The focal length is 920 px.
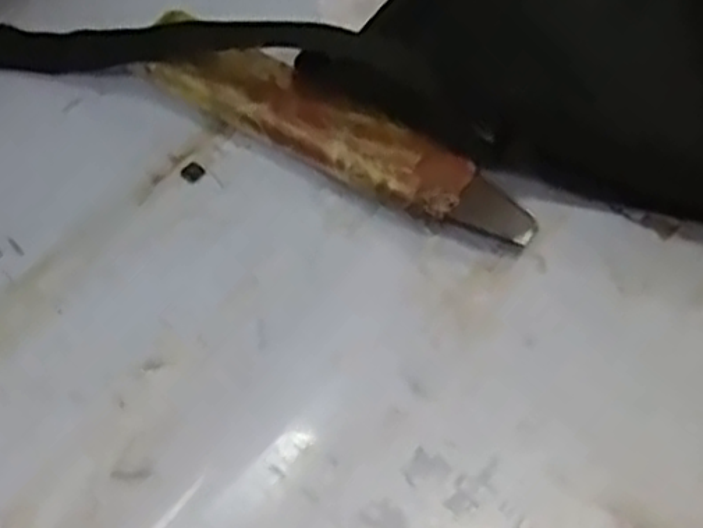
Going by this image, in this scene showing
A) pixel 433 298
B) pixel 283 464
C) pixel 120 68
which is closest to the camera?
pixel 283 464

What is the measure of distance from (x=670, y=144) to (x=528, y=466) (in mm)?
144

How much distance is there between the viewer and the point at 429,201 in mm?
372

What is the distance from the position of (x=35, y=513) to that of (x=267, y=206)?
15.3cm

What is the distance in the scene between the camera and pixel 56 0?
0.438 meters

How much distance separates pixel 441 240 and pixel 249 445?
118mm

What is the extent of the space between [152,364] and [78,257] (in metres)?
0.059

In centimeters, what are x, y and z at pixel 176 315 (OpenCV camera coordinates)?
(-6.7, 2.0, 34.9)

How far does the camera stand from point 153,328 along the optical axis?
346 mm

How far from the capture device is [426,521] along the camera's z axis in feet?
1.028

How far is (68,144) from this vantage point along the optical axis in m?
0.389

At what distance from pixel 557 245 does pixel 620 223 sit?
0.030 meters

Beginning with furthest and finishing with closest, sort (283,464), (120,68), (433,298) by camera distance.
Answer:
1. (120,68)
2. (433,298)
3. (283,464)

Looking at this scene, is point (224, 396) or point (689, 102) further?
point (689, 102)

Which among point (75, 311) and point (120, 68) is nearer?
point (75, 311)

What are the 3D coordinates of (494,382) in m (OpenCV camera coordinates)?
(0.053, 0.044, 0.346)

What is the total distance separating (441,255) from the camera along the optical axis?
0.376 metres

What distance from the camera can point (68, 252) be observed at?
1.188 feet

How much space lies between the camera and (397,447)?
32.9cm

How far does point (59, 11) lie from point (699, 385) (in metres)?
0.323

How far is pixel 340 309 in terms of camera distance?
35.5cm

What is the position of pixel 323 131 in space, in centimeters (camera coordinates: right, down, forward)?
(-1.2, -5.4, 38.3)
